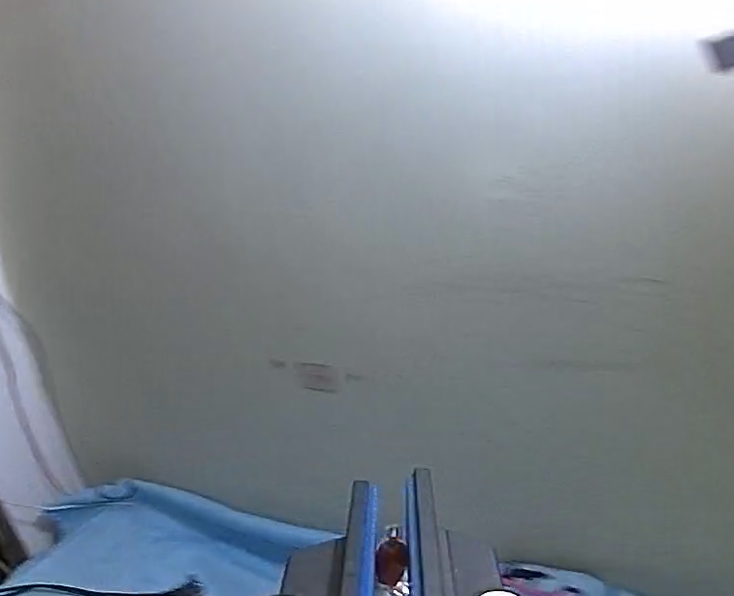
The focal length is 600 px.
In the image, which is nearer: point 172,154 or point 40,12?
point 172,154

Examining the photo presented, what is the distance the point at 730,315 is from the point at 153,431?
595 millimetres

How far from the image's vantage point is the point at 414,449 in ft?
1.435

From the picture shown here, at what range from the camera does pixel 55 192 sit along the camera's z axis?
1.980ft

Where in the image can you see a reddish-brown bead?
[388,558]

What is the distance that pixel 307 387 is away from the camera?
478 mm

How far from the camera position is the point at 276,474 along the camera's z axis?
542 millimetres

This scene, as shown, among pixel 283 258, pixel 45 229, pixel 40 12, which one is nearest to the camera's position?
pixel 283 258

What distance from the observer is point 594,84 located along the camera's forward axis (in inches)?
11.26

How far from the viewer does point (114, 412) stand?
689mm

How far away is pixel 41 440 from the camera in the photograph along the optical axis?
0.793m

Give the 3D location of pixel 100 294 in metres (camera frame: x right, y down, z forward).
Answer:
(-0.296, -0.009, 0.615)

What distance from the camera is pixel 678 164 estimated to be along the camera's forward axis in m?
0.275

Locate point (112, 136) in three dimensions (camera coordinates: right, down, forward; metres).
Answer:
(-0.240, -0.156, 0.514)

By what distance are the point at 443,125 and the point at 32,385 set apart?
29.34 inches

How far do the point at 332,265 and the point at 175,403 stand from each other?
28.4 cm

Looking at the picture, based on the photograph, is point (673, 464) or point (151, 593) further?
point (151, 593)

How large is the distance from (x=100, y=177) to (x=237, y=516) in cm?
37.6
